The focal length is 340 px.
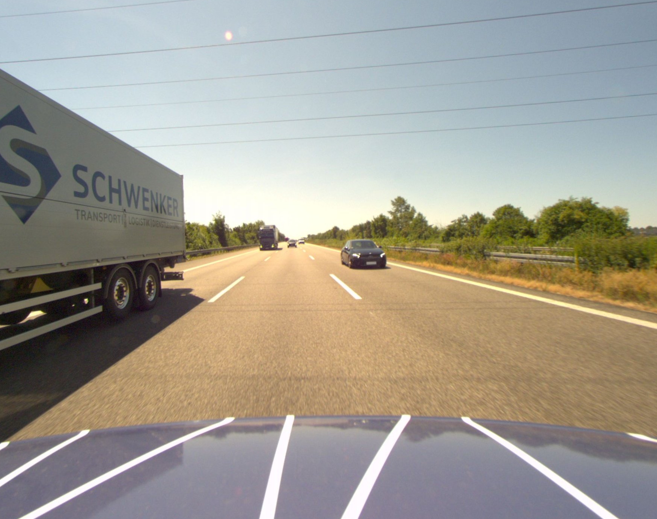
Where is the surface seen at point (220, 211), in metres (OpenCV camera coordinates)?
(-20.71, -9.07, 61.98)

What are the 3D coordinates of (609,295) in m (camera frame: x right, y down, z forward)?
(6.23, 0.78, 8.54)

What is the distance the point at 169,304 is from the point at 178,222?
2326mm

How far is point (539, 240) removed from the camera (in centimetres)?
4164

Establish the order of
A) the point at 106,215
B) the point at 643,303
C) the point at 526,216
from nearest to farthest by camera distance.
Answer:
the point at 106,215, the point at 643,303, the point at 526,216

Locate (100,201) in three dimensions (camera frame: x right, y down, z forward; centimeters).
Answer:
(-391, -98, 536)

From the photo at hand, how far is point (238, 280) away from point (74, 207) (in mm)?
9383

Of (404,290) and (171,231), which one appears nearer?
(171,231)

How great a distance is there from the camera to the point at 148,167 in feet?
24.0

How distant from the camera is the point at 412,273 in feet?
50.6

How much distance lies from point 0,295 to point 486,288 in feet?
36.7

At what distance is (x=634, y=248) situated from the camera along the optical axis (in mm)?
8884

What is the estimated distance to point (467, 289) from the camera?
1085 cm

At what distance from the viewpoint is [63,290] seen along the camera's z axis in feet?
17.2

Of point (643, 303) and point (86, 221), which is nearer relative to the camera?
point (86, 221)

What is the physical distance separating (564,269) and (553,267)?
422mm

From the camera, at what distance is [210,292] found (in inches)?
426

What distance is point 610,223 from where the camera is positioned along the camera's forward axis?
36360 mm

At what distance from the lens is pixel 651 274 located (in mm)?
8478

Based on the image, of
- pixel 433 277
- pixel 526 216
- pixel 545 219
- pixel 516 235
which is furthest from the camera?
pixel 526 216

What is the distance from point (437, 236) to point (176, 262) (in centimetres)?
7082

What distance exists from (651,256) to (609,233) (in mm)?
33518
